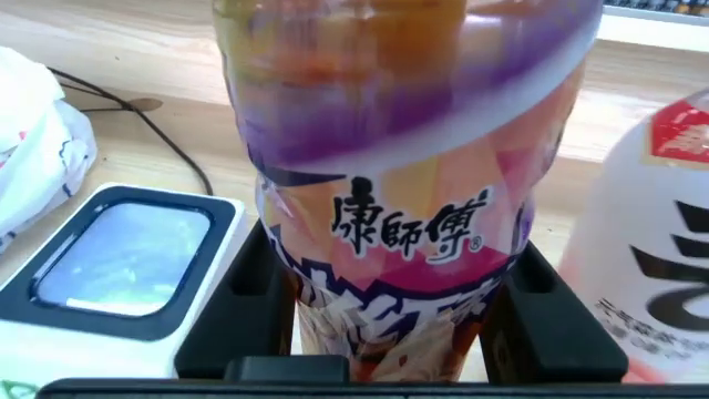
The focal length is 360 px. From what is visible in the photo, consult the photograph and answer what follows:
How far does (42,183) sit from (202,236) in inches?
6.90

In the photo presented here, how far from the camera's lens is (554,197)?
388 mm

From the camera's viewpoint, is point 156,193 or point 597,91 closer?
point 156,193

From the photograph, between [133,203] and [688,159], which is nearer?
[688,159]

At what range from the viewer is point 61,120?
12.32 inches

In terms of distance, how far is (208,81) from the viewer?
50.6 cm

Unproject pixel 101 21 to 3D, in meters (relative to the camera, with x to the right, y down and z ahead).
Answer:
(-0.337, -0.238, 0.481)

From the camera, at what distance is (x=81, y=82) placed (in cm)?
47.7

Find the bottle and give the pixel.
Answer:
(410, 190)

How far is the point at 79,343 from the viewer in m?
0.153

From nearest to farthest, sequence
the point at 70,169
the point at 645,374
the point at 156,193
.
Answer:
1. the point at 645,374
2. the point at 156,193
3. the point at 70,169

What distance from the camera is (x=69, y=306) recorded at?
0.541ft

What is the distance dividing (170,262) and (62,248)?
57mm

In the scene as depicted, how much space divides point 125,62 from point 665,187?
60.9cm

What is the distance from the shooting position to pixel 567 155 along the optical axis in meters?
0.463

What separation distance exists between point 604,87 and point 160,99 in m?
0.574

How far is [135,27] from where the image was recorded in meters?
0.479

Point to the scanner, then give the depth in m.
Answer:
(116, 266), 0.183 m

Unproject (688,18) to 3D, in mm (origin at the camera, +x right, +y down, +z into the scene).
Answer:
(289, -155, 307)
